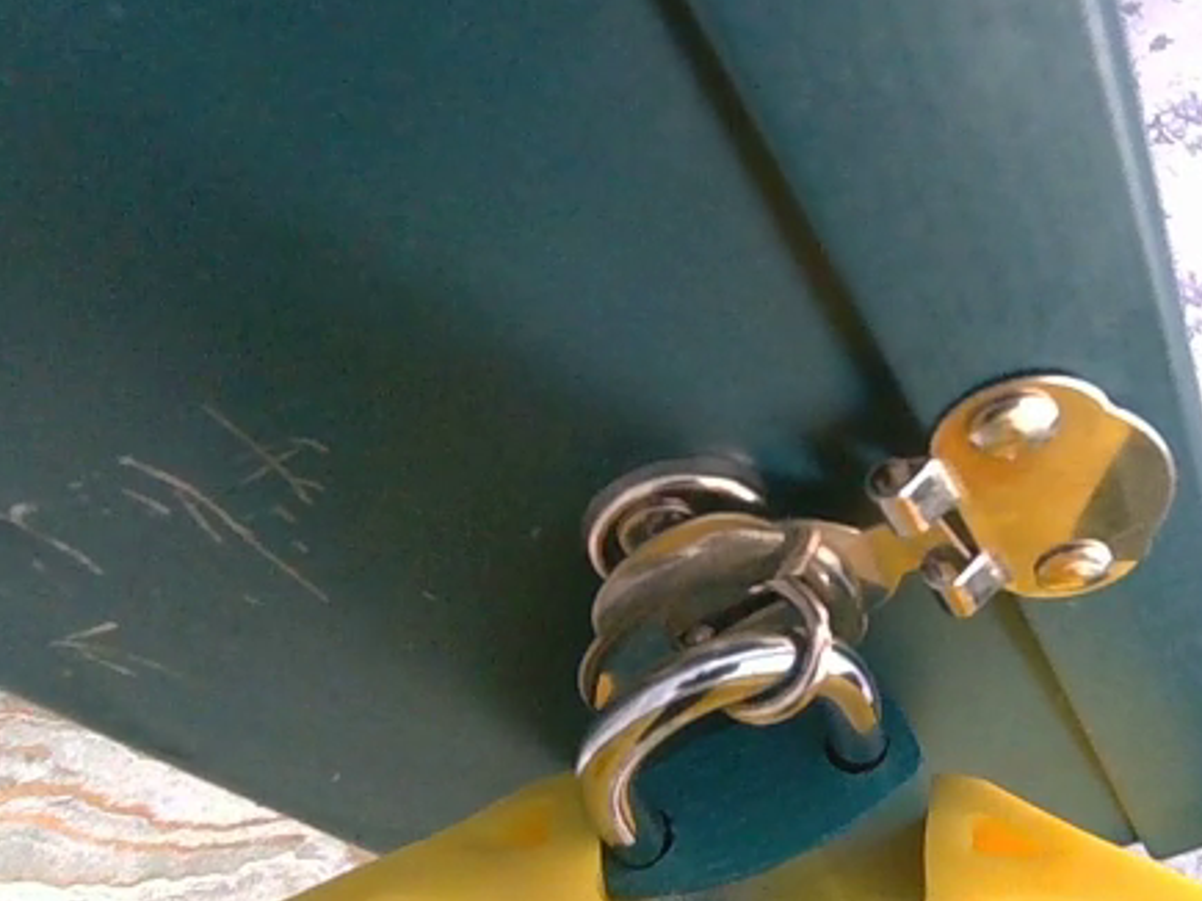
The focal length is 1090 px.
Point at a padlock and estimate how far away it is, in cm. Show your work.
Position in the image: (761, 836)
Edge pixels: (606, 855), (918, 751)
Apparent size = sqrt((918 - 606)^2 + (855 - 751)^2) = 329 px
True size: about 2.4 cm
Distance = focal length * true size / apparent size = 1090 * 2.4 / 329 = 8.0 cm
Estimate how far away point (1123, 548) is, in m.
0.078
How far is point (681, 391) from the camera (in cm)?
7.0
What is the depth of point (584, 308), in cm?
6.4
